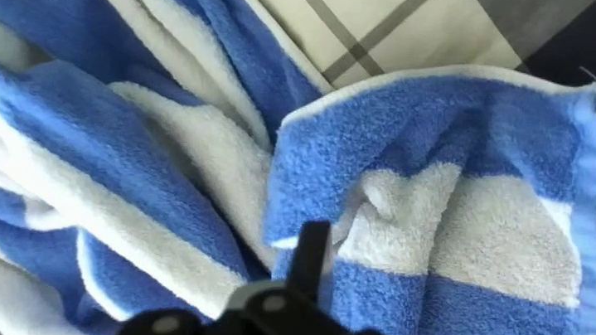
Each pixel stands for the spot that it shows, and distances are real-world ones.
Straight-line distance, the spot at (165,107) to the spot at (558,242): 26.1 cm.
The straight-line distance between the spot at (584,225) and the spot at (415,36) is 16.2 cm.
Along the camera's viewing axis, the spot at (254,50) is 41.9 cm out.
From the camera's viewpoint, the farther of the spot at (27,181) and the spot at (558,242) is the spot at (27,181).
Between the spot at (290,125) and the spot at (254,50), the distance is 7.5 cm.
